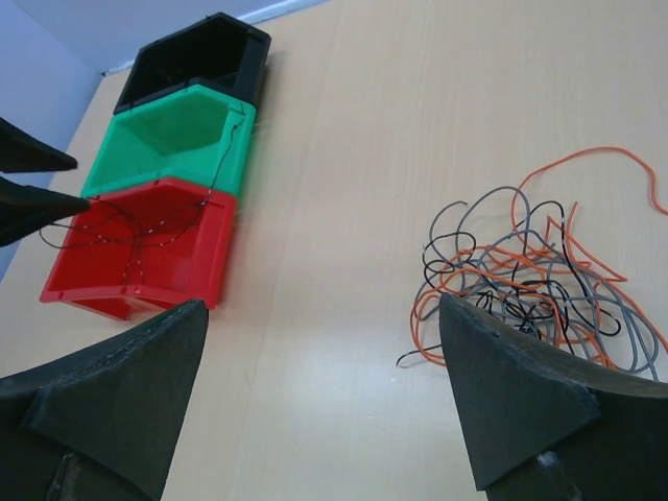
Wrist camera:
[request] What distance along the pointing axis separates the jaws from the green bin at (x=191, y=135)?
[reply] about 36 cm
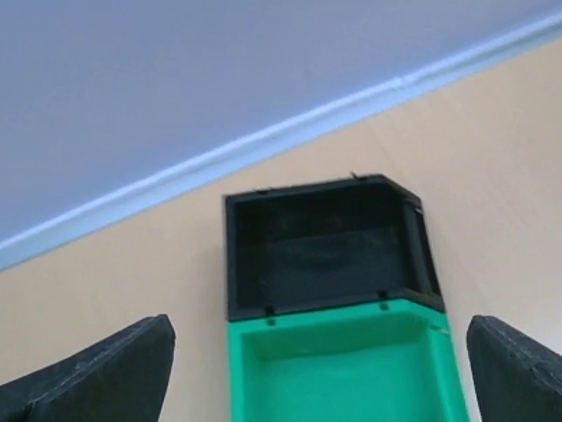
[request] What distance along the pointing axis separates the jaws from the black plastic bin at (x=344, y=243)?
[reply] about 27 cm
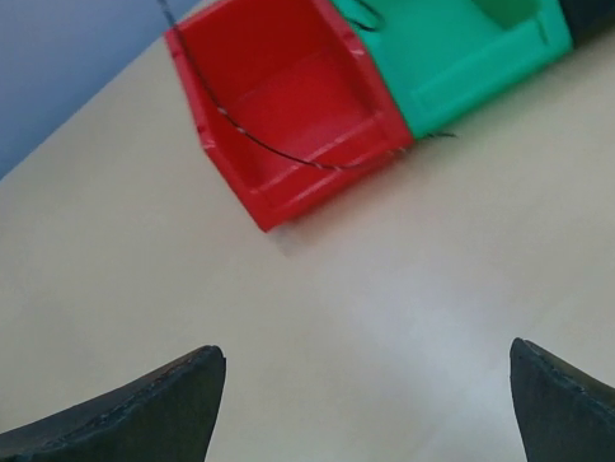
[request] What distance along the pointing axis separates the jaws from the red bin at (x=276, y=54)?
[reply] about 35 cm
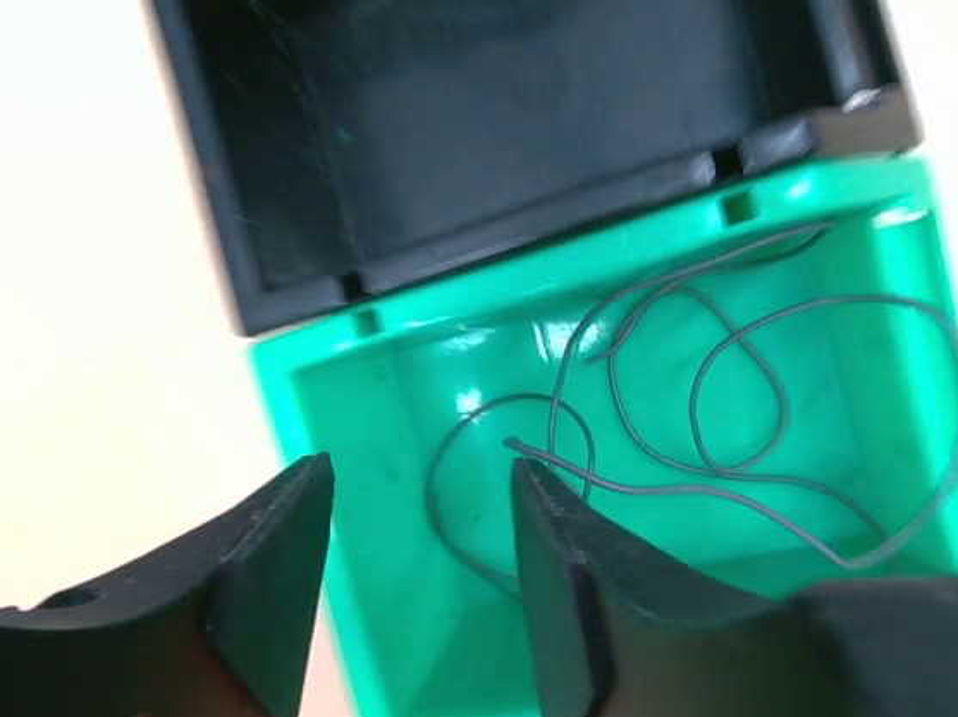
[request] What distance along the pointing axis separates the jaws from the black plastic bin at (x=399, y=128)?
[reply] about 15 cm
